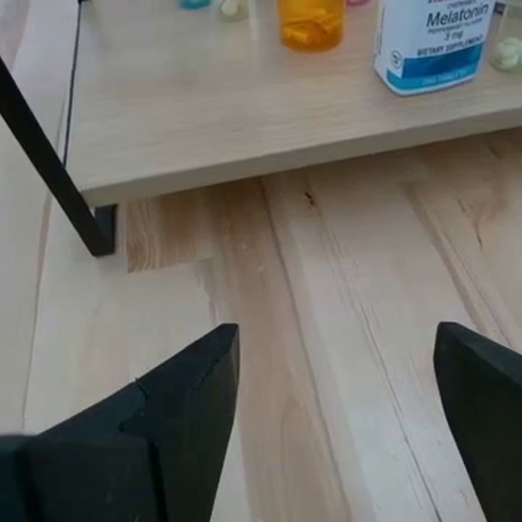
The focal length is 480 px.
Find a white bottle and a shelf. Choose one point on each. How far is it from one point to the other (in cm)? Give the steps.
White bottle: at (434, 45), depth ~ 22.3 cm
Shelf: at (261, 131), depth ~ 23.5 cm
Difference in the image plane ~ 9.0 cm
Depth difference = 23.5 - 22.3 = 1.2 cm
Distance = sqrt(difference in the image plane**2 + depth difference**2) = sqrt(9.0**2 + 1.2**2) = 9.1 cm
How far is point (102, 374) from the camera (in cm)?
20.8
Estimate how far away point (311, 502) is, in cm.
17.5
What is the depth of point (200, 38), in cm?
29.2
